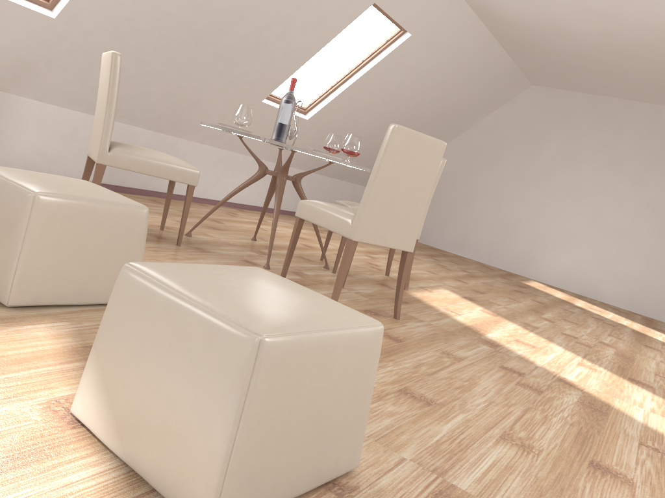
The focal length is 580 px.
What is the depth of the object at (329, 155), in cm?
363.6
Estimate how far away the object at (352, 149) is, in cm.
376.5
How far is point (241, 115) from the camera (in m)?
3.84
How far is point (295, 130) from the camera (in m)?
3.92
